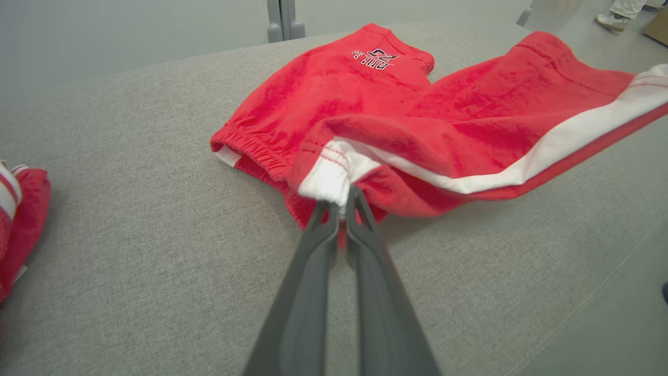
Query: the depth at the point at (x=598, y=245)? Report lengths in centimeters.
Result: Roughly 24.6 cm.
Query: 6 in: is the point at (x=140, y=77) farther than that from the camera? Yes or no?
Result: Yes
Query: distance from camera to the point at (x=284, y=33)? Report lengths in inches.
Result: 28.6 in.
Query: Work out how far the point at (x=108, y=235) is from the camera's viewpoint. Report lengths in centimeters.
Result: About 19.0 cm.
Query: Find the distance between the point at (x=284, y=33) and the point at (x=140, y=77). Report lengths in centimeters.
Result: Just about 50.7 cm.
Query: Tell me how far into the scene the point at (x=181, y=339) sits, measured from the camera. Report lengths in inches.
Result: Close to 6.4 in.
